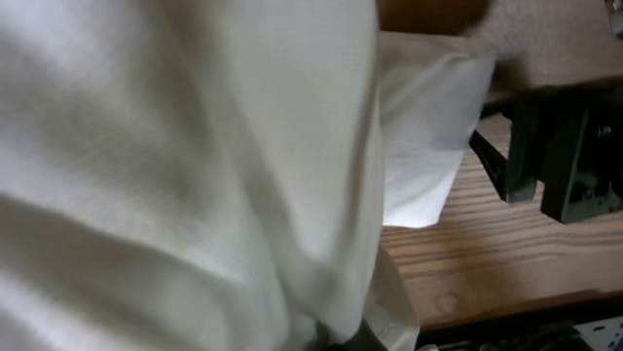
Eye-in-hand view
> is the camera less than 4.5 inches away from point (518, 168)
(yes/no)
No.
> is the camera less than 10 inches away from point (493, 181)
(yes/no)
Yes.
> is the camera less than 4 inches away from point (418, 23)
(yes/no)
No.
> is the camera less than 20 inches away from point (488, 122)
(yes/no)
Yes.
